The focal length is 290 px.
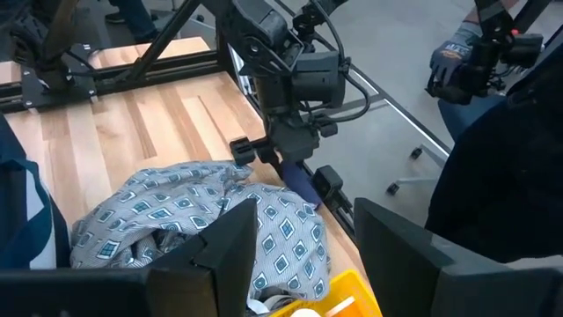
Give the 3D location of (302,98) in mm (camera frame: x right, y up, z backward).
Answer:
(26, 86, -390)

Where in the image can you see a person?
[493, 132]

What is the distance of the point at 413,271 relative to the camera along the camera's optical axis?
6.8 cm

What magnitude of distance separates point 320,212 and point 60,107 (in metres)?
0.569

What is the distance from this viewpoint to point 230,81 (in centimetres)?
71.8

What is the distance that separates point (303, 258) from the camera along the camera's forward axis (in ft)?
1.085

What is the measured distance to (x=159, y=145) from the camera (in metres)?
0.552

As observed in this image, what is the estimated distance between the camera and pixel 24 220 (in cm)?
20.6

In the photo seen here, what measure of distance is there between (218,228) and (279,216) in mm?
264

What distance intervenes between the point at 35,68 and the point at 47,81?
0.099ft

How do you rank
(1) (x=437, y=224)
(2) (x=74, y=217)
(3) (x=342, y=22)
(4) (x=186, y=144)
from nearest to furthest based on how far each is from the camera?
(2) (x=74, y=217)
(4) (x=186, y=144)
(1) (x=437, y=224)
(3) (x=342, y=22)

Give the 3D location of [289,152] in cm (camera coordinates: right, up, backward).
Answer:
(0.9, 1.2, -40.4)

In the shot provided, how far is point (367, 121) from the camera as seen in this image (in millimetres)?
1912

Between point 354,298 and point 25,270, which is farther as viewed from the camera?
point 354,298

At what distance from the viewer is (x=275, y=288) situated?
337 millimetres

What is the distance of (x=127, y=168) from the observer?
1.665ft

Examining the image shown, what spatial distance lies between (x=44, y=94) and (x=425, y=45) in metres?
3.000

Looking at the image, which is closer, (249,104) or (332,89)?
(332,89)
